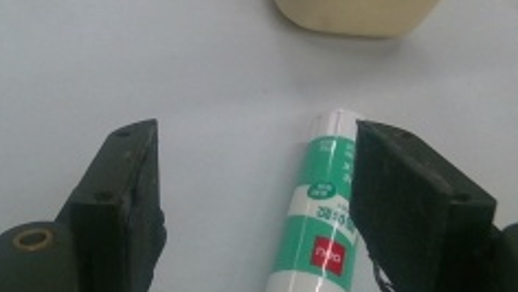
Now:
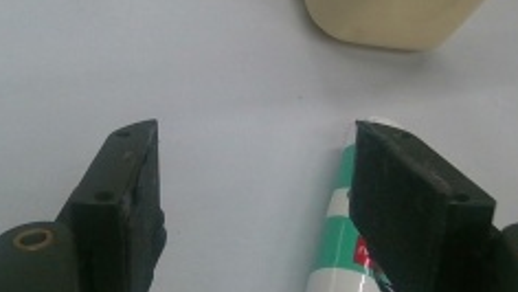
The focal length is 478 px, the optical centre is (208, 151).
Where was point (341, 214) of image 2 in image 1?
[303, 213]
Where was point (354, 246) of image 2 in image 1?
[312, 248]
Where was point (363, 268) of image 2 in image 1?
[320, 271]
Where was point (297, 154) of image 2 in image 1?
[261, 151]
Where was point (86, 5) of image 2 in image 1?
[40, 3]
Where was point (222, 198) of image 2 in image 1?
[180, 200]
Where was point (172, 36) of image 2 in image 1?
[130, 31]
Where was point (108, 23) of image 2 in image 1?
[63, 20]
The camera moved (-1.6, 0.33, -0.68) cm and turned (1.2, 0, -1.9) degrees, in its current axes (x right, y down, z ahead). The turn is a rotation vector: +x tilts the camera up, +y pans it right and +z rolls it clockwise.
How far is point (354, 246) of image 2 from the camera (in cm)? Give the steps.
Same point in image 1: (312, 248)
Lens distortion: small
Corrected for the turn = (312, 248) rotated by (-1.2, 0, 1.9) degrees = (309, 262)
Parallax in x = 309 − 354 = -45 px
Pixels from centre = 309 − 208 = 101 px
Depth = (focal length × move right − pixels from centre × move ahead) / parallax = (478 × (-1.6) − 101 × (-0.68)) / (-45) = (-764.8 − (-68.68)) / (-45) = -696.12 / (-45) = 15.5 cm
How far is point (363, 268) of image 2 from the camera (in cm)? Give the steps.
Same point in image 1: (320, 271)
Lens distortion: small
Corrected for the turn = (320, 271) rotated by (-1.2, 0, 1.9) degrees = (316, 285)
Parallax in x = 316 − 363 = -47 px
Pixels from centre = 316 − 208 = 108 px
Depth = (focal length × move right − pixels from centre × move ahead) / parallax = (478 × (-1.6) − 108 × (-0.68)) / (-47) = (-764.8 − (-73.44)) / (-47) = -691.36 / (-47) = 14.7 cm
